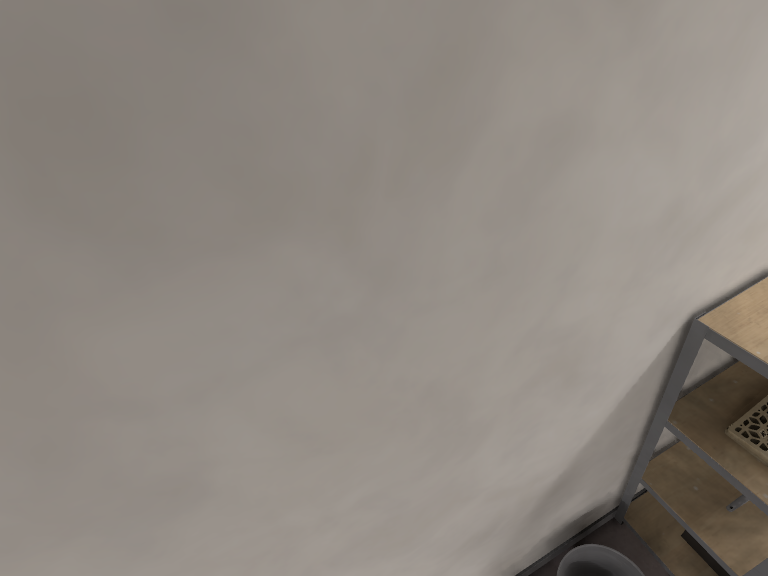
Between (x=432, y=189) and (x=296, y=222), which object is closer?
(x=296, y=222)

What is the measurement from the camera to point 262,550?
81.2cm

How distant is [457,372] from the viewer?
751 mm

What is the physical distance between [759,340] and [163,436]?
4.129 feet

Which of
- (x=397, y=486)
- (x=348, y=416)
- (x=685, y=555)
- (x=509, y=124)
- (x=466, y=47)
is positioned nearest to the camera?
(x=466, y=47)

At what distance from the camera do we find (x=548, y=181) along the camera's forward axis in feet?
1.900

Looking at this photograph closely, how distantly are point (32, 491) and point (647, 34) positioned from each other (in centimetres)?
95.2

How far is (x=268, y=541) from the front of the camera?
31.58 inches

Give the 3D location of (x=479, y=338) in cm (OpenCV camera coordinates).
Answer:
(16.9, 8.9, 72.1)

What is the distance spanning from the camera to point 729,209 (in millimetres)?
839

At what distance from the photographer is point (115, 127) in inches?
13.28

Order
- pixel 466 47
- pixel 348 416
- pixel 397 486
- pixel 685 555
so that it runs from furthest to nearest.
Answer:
pixel 685 555, pixel 397 486, pixel 348 416, pixel 466 47

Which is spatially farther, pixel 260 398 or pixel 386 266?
pixel 260 398

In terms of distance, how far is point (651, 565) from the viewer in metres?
1.870

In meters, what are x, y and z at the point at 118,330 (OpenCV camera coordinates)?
(-0.283, 0.045, 0.435)

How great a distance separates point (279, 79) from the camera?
368mm

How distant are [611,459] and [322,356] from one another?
1398mm

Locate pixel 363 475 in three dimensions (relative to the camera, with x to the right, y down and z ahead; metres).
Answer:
(-0.041, 0.375, 0.815)

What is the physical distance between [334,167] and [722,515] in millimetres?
1921

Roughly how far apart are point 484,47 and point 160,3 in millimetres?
304

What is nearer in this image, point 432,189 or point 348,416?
point 432,189

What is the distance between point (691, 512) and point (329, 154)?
6.210 ft

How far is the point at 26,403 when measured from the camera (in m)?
0.437
